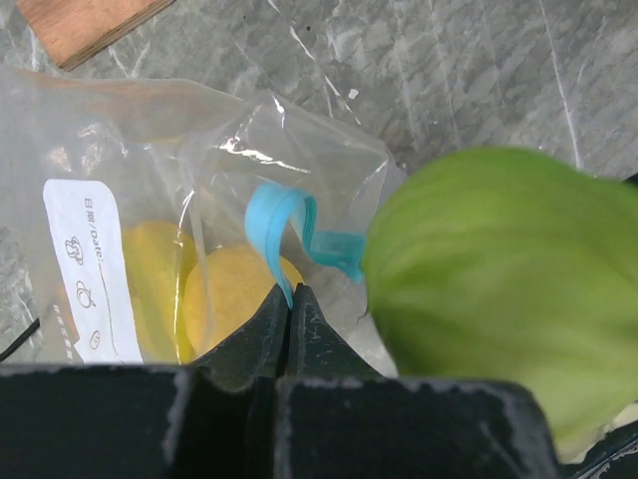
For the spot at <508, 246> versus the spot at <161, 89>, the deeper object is the spot at <161, 89>.
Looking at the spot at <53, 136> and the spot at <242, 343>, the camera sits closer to the spot at <242, 343>.
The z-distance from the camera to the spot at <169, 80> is 29.7 cm.
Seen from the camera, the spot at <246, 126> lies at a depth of 30.0 cm.
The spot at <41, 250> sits 30.6 cm from the camera.
